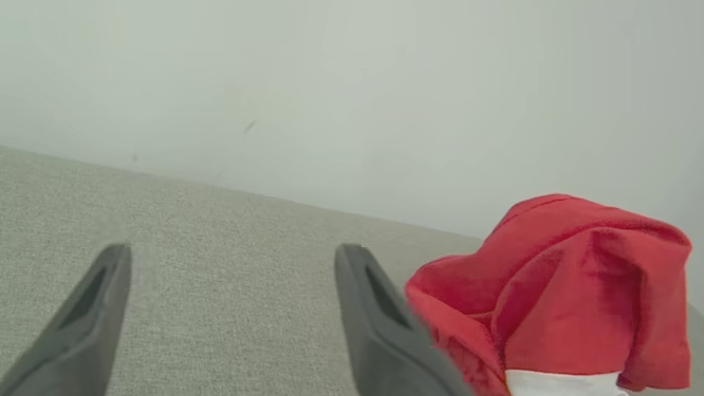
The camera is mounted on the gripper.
[request] How far from the camera would you say pixel (643, 205) is?
[reply] Looks like 88.1 centimetres.
[request] I need to know if pixel (515, 38) is closer than 140 centimetres to the camera. Yes or no?
[reply] Yes
[request] In terms of distance from the camera, by what margin does pixel (699, 158) exceed pixel (198, 42)?
[reply] Around 36.0 centimetres, I think.
[request] How far does pixel (166, 147) lie from the point of view of this shot?
[reply] I'd estimate 55.6 centimetres.
[request] Say which is nearer to the lens: pixel (589, 99) or pixel (153, 278).
[reply] The closer one is pixel (153, 278).
